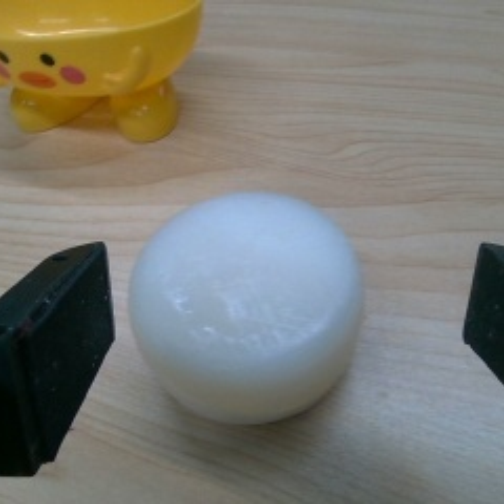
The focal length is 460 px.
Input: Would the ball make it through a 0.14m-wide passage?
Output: Yep.
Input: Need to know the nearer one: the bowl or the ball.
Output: The ball.
